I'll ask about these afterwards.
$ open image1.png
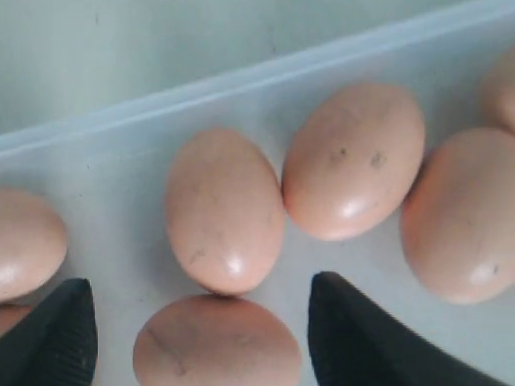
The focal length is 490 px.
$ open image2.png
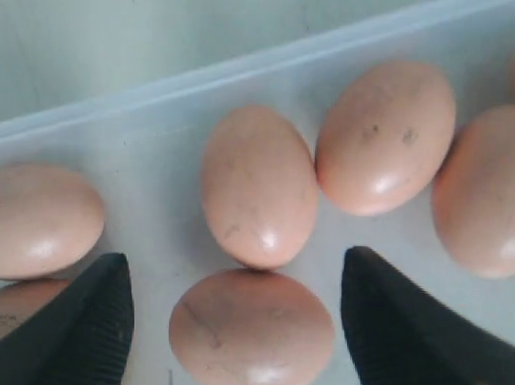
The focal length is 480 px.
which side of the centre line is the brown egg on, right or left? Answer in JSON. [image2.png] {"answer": "right"}
